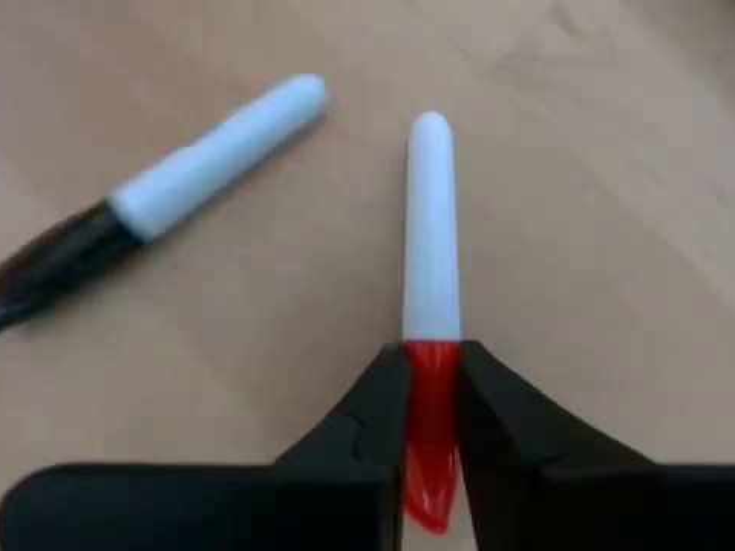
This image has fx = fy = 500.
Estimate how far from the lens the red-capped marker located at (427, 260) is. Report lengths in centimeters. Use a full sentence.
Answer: The red-capped marker located at (427, 260) lies at roughly 10.4 centimeters from the camera.
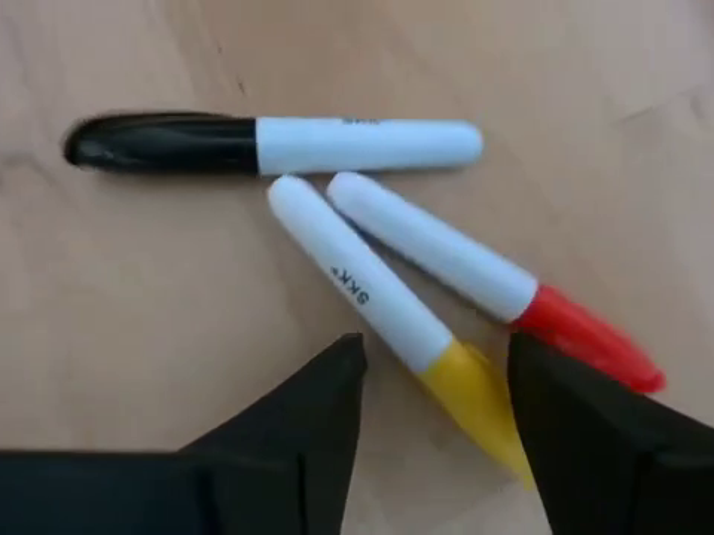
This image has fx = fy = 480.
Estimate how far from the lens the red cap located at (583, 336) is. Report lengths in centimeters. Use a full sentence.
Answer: The red cap located at (583, 336) lies at roughly 10.3 centimeters from the camera.
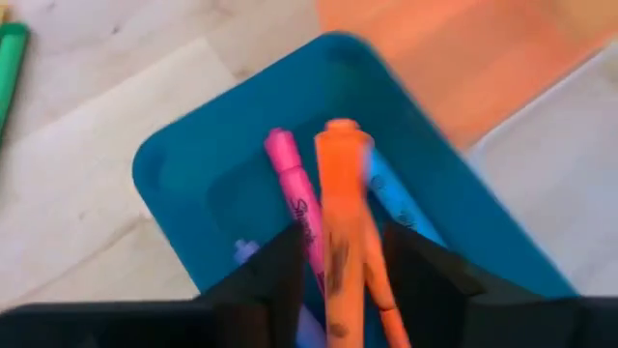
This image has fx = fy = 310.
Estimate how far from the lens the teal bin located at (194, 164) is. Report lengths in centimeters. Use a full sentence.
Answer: The teal bin located at (194, 164) lies at roughly 16.9 centimeters from the camera.
